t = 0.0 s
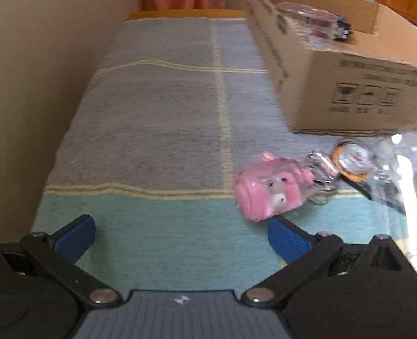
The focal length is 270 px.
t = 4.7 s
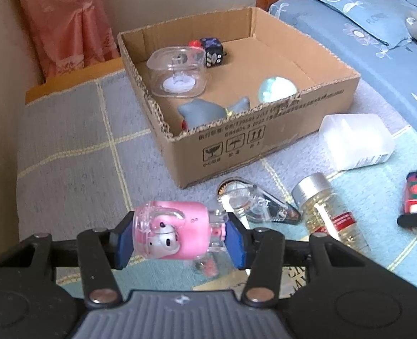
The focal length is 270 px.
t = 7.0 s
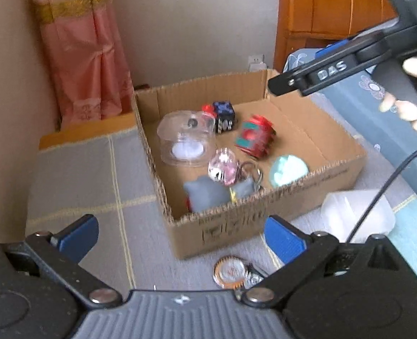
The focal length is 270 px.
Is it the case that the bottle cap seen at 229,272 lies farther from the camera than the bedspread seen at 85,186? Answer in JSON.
{"value": false}
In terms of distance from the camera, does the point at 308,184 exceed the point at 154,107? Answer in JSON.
{"value": false}
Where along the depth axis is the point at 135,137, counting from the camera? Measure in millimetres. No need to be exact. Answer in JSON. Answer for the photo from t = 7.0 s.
{"value_mm": 419}
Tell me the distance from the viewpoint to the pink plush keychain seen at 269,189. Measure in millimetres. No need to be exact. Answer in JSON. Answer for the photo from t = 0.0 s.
{"value_mm": 144}
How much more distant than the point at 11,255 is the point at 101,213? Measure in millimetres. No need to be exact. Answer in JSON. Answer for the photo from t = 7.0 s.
{"value_mm": 239}
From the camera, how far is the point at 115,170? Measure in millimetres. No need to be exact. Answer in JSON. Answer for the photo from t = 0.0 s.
{"value_mm": 179}
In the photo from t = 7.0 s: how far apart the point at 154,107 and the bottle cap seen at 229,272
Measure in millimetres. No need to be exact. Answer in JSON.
{"value_mm": 277}
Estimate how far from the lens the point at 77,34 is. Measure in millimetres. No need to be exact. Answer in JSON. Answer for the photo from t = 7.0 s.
{"value_mm": 588}
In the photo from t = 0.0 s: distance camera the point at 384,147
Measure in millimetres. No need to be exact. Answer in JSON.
{"value_mm": 209}
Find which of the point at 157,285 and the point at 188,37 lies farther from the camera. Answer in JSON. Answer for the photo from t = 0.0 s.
{"value": "point at 188,37"}
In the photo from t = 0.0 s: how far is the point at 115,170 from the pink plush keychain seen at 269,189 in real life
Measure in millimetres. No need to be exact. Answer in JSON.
{"value_mm": 105}
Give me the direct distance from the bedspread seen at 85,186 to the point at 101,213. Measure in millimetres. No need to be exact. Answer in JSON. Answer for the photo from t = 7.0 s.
{"value_mm": 57}
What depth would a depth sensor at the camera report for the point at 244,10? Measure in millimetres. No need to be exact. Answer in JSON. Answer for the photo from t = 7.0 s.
{"value_mm": 1022}
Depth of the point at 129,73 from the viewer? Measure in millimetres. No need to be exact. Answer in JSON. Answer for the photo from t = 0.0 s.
{"value_mm": 252}
